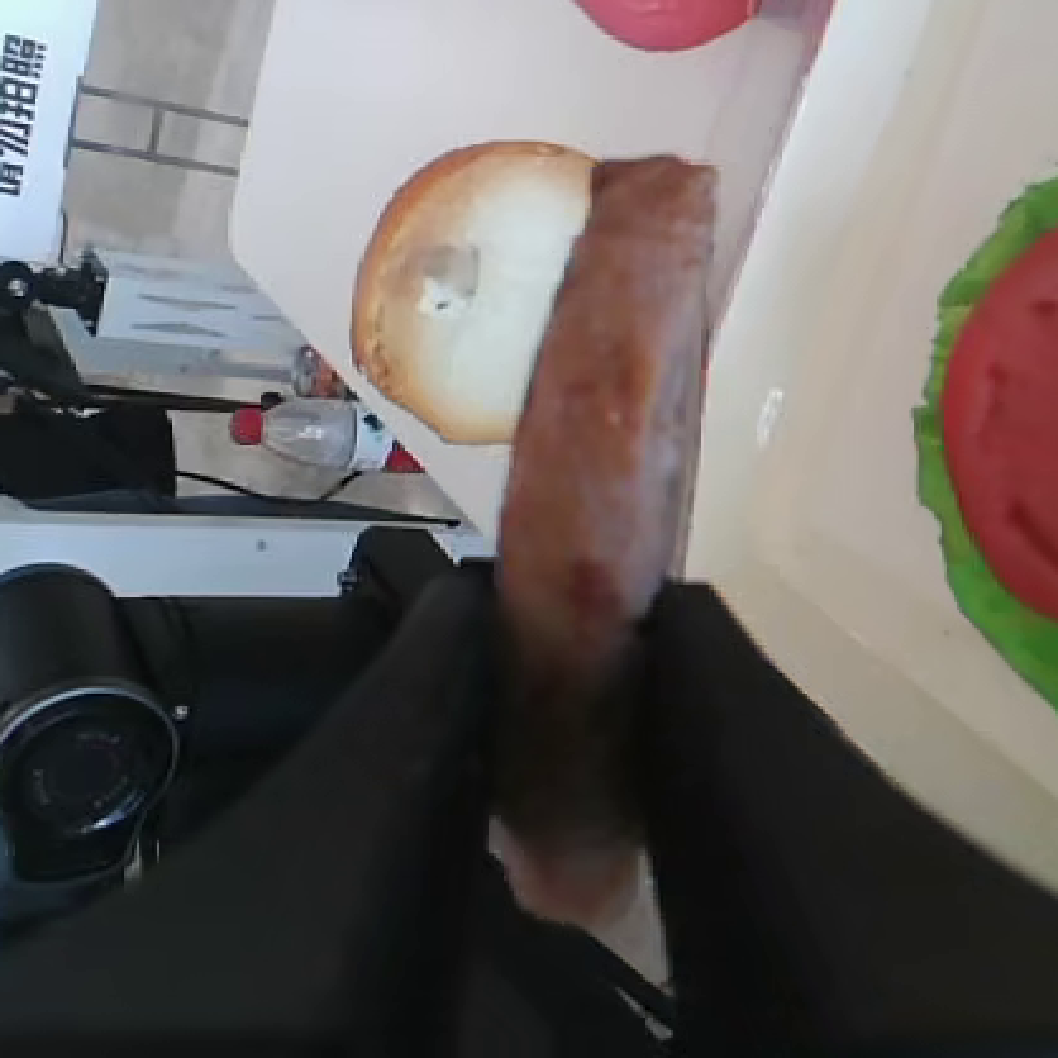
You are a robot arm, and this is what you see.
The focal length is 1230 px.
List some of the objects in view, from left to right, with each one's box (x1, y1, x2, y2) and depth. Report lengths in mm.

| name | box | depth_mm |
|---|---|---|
| plastic bottle | [230, 397, 423, 473] | 1209 |
| bread bun | [352, 142, 595, 445] | 354 |

